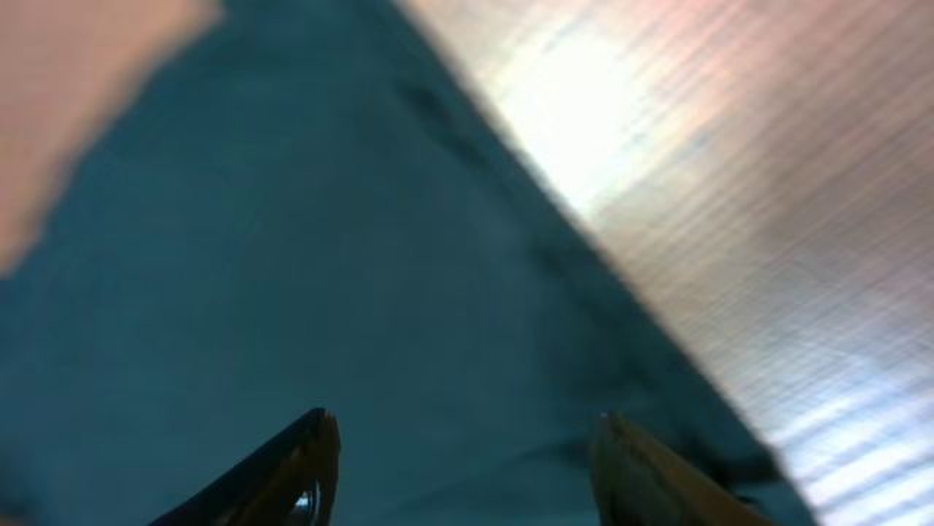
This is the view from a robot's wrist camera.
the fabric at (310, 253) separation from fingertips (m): 0.153
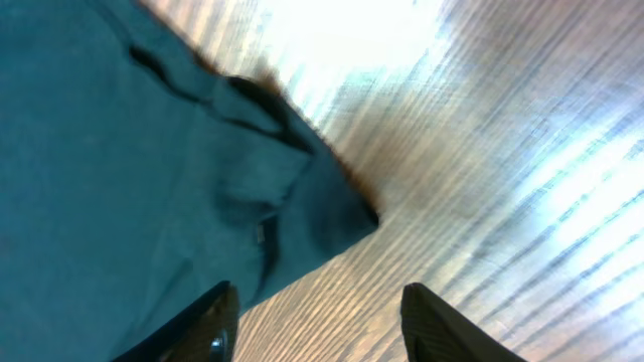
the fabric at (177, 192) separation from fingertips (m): 0.101
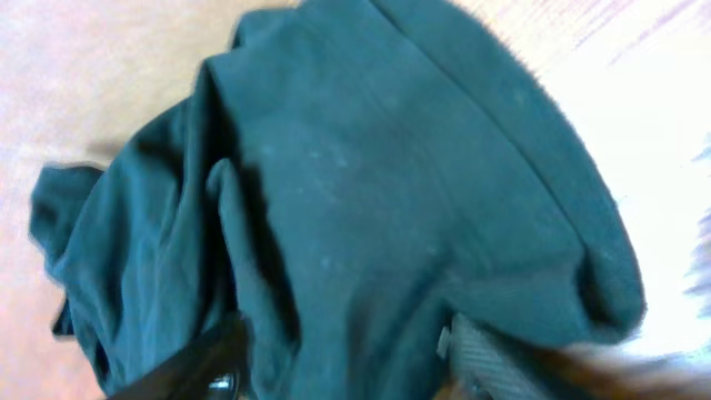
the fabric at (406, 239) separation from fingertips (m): 0.039
